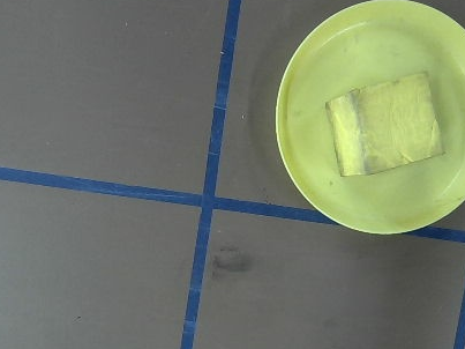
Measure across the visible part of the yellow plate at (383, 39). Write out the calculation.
Physical span: about 18.3 cm
Edges: (387, 0), (387, 232)
Span in the image = 232 - 0 = 232 px
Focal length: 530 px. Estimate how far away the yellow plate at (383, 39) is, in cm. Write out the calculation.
Distance = focal length * physical span / span in the image = 530 * 18.3 / 232 = 41.8 cm
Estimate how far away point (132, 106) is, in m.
0.428
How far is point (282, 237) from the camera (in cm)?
44.7
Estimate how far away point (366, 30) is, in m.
0.430
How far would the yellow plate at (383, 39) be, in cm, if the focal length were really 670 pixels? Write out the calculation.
Distance = focal length * physical span / span in the image = 670 * 18.3 / 232 = 52.8 cm
